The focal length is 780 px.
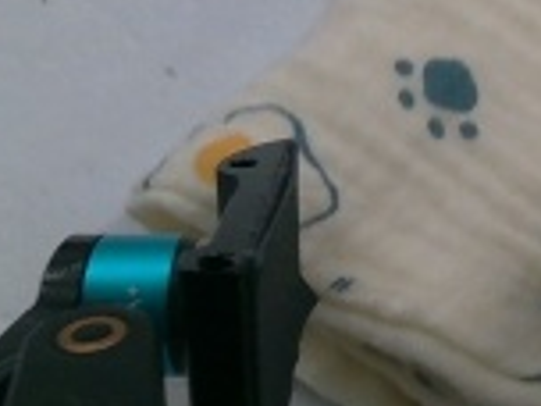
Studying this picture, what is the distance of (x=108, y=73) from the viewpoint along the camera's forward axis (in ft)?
0.493

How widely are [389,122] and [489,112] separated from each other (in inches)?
0.59

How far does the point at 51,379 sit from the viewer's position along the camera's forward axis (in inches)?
2.56

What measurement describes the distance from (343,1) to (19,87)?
63mm

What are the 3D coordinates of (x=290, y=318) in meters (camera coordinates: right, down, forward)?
(0.002, 0.013, 0.086)

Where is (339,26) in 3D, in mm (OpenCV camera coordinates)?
(11, -28, 121)

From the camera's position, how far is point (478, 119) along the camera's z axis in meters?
0.107

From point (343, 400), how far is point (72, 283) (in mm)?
51

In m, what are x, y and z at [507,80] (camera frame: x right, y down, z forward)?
(0.036, -0.018, 0.112)

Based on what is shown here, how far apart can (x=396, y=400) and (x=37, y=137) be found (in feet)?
0.259

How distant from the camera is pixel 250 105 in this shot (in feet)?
0.366

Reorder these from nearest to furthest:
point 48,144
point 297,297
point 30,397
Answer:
point 30,397 → point 297,297 → point 48,144

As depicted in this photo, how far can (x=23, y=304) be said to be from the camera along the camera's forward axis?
12.8 cm

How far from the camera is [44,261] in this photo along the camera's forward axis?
0.132m

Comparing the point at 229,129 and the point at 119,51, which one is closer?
the point at 229,129

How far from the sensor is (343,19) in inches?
4.84

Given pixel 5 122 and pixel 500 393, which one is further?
pixel 5 122

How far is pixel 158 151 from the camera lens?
0.466ft

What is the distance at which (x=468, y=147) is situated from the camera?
0.344 feet

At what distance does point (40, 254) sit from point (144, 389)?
7.5cm

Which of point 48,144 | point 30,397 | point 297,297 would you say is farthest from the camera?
point 48,144
